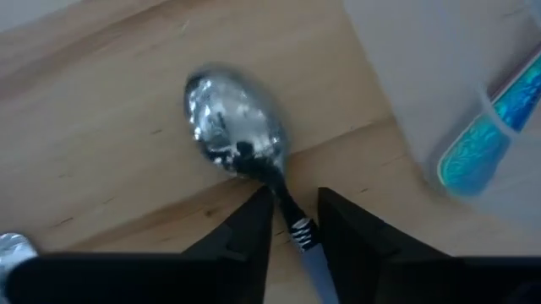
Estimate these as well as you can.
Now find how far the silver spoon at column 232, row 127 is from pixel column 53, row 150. ~74 mm
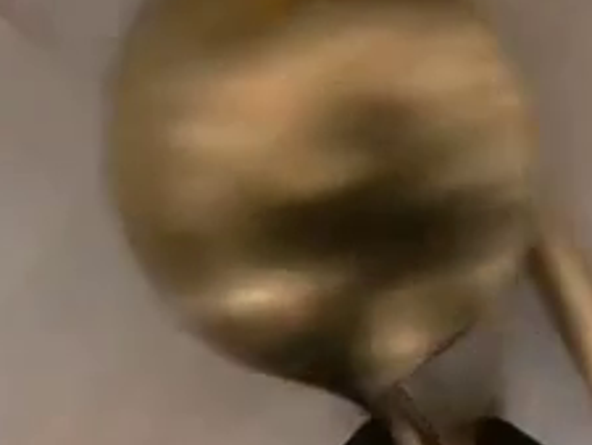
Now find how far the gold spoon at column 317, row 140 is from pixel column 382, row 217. ~9 mm
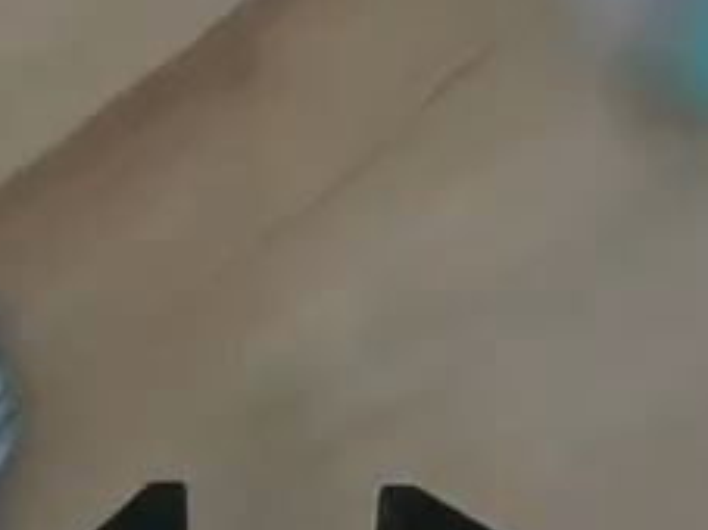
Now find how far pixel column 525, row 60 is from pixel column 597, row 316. ~45 mm
